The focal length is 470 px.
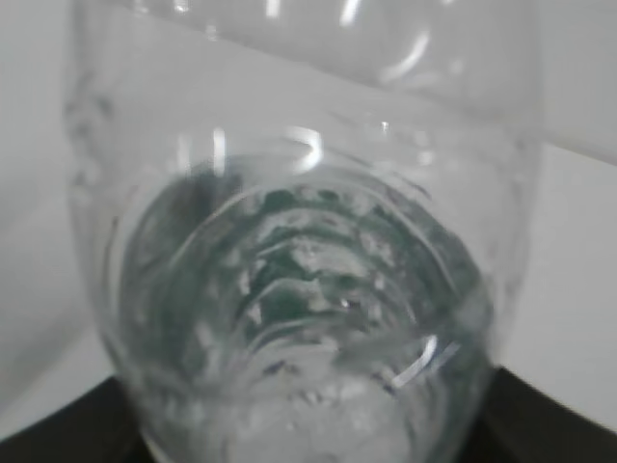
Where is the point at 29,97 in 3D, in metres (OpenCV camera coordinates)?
(-0.250, -0.103, 0.425)

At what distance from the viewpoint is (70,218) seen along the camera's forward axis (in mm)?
332

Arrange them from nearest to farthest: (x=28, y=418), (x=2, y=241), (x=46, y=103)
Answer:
(x=28, y=418)
(x=2, y=241)
(x=46, y=103)

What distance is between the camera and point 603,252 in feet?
1.282

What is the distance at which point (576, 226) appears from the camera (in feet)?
1.343

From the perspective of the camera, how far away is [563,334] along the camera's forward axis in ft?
1.062

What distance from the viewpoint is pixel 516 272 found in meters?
0.355

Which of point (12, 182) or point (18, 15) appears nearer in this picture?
point (12, 182)

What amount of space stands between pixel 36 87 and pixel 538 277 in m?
0.461

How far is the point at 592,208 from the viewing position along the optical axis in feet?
1.414

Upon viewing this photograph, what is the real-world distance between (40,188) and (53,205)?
22 mm

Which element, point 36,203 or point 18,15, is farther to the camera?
point 18,15

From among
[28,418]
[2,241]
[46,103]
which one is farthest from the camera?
[46,103]

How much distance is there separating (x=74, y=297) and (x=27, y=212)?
0.085 metres

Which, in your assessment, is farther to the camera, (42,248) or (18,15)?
(18,15)

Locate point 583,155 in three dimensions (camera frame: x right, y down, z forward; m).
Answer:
(0.292, -0.062, 0.510)

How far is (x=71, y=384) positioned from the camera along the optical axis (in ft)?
0.829

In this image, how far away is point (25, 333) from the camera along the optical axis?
0.268m

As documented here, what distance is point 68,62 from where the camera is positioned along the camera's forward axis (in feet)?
1.514

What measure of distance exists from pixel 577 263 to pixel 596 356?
0.085 metres

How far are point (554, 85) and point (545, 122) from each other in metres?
0.043

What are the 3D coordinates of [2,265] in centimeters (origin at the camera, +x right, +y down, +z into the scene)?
(-19.2, 3.2, 29.7)

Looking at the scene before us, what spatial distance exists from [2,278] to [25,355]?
5.9 cm
